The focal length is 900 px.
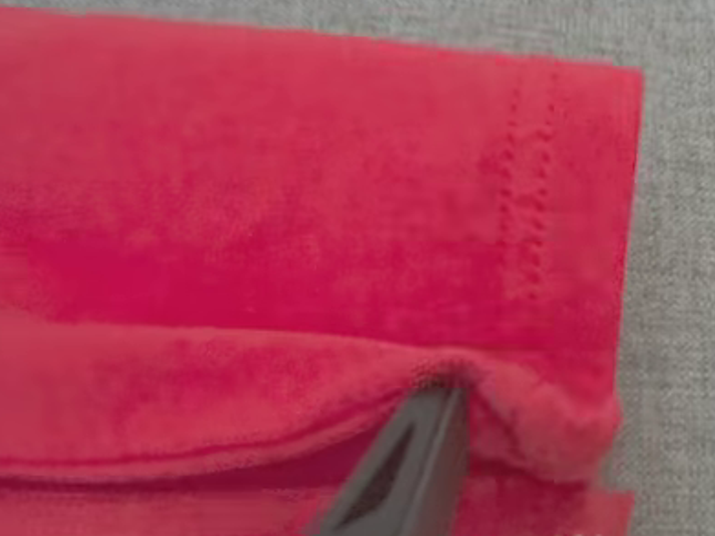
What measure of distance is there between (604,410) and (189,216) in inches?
2.41

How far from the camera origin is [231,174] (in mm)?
136

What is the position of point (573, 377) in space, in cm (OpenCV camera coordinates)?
(2.8, 1.5, 12.2)

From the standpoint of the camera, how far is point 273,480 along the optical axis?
0.406 ft

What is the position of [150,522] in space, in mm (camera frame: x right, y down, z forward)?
(-25, 32, 124)

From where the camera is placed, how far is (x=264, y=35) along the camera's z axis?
0.464 feet

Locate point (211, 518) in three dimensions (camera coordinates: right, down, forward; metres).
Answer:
(-0.018, 0.032, 0.123)

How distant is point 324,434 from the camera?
4.72 inches

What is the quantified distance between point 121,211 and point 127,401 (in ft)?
0.09

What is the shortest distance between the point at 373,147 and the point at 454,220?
0.049 ft

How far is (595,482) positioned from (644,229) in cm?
4.3

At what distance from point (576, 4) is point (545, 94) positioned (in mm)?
42

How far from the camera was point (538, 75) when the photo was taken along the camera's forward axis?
0.13m

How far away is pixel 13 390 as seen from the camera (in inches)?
5.03

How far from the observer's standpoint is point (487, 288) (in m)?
0.13

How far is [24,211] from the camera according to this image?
140 millimetres

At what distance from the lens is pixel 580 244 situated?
126 millimetres
